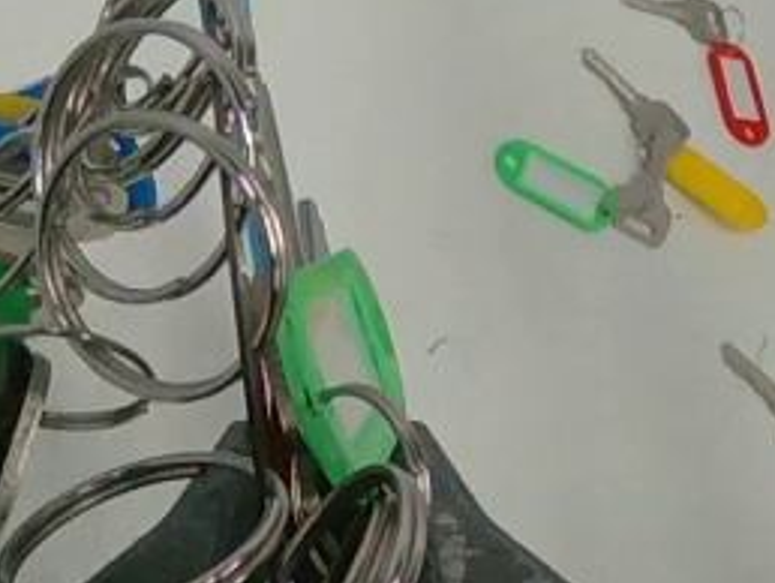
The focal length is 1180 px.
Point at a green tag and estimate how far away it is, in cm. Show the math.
Pixel: (560, 187)
Edge pixels: (496, 153), (612, 215)
Apparent span = √((612 - 496)² + (215 - 153)²) = 132 px
Real span ≈ 4.8 cm
Distance = focal length × real span / apparent span = 1180 × 4.8 / 132 = 42.9 cm
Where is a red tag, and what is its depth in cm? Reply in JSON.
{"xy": [734, 76], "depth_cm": 48.5}
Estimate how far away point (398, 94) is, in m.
0.408
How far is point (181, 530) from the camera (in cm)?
10.6
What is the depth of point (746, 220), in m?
0.442
